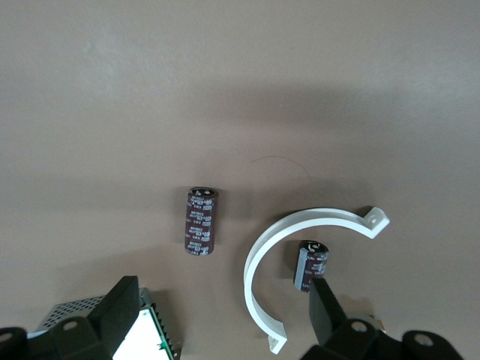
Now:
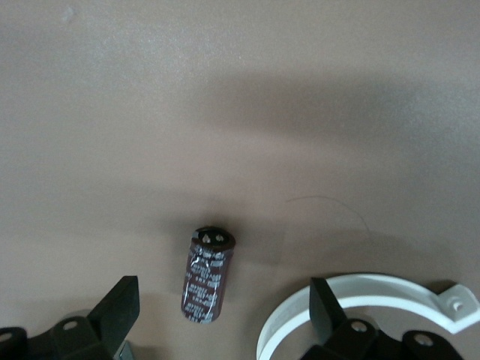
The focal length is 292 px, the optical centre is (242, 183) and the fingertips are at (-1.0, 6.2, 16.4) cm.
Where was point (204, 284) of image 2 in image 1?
[200, 224]
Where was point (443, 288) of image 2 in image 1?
[365, 212]
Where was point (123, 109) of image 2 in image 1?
[130, 109]
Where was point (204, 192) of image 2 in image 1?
[193, 162]
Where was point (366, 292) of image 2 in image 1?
[313, 217]
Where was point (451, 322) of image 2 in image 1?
[369, 231]
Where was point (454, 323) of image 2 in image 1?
[371, 231]
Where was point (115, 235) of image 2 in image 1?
[130, 203]
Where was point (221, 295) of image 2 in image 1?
[213, 233]
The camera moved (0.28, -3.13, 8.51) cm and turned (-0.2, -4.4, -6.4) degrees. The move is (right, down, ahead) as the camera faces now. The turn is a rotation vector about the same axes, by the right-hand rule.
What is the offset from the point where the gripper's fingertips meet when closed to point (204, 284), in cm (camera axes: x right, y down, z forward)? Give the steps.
Match in image 1: (200, 224)
Lens distortion: small
Without the rotation = (200, 224) rotated by (0.2, 4.4, 6.4) degrees = (218, 219)
Parallax in y = 219 - 284 = -65 px
Pixels from centre = 219 - 183 = 36 px
Depth = (focal length · move down - pixels from centre · move ahead) / parallax = (292 · (-3.13) - 36 · 8.51) / (-65) = (-913.96 - 306.36) / (-65) = -1220.32 / (-65) = 18.8 cm
Right of the camera = (x - centre x) · depth / focal length = (204 - 242) · 18.8 / 292 = -2.4 cm
Down from the camera = (y - centre y) · depth / focal length = (284 - 183) · 18.8 / 292 = 6.5 cm
Offset = (right, down, depth) - fingertips = (-2.4, 6.5, 18.8) - (-1.0, 6.2, 16.4) = (-1.4, 0.3, 2.4) cm
Between the fingers? no
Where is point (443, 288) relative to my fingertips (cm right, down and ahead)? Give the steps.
Match in image 1: (365, 212)
Lens distortion: small
Without the rotation = (365, 212) rotated by (0.2, 4.4, 6.4) degrees = (388, 227)
Parallax in y = 227 - 288 = -61 px
Pixels from centre = 227 - 183 = 44 px
Depth = (focal length · move down - pixels from centre · move ahead) / parallax = (292 · (-3.13) - 44 · 8.51) / (-61) = (-913.96 - 374.44) / (-61) = -1288.4 / (-61) = 21.1 cm
Right of the camera ≈ 14.7 cm
Down from the camera ≈ 7.7 cm
Offset = (right, down, depth) - fingertips = (14.7, 7.7, 21.1) - (-1.0, 6.2, 16.4) = (15.7, 1.5, 4.7) cm
Between the fingers? no
